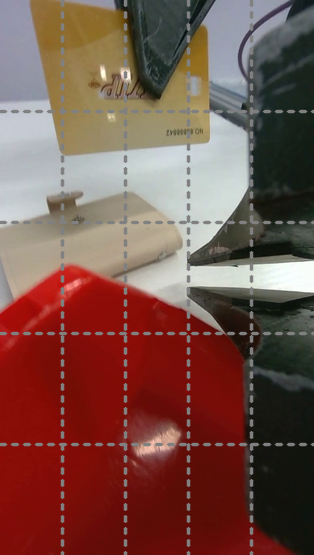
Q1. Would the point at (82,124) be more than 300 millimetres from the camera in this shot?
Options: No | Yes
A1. No

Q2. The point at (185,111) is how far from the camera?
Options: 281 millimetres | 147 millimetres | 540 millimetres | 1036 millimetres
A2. 147 millimetres

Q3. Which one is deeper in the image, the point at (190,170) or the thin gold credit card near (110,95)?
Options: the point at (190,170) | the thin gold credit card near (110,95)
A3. the point at (190,170)

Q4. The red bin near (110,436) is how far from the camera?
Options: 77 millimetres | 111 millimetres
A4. 111 millimetres

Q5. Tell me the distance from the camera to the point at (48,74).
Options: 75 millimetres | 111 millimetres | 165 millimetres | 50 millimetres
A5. 111 millimetres

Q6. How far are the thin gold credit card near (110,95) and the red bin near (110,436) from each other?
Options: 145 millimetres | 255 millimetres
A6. 145 millimetres

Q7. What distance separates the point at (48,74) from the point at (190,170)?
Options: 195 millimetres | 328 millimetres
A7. 195 millimetres

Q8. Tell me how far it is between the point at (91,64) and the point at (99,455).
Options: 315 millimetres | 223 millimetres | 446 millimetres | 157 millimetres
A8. 157 millimetres

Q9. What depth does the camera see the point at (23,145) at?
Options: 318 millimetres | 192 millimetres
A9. 318 millimetres

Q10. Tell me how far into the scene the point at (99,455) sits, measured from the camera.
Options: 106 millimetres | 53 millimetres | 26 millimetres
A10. 106 millimetres

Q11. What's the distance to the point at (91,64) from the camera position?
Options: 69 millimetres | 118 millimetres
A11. 118 millimetres

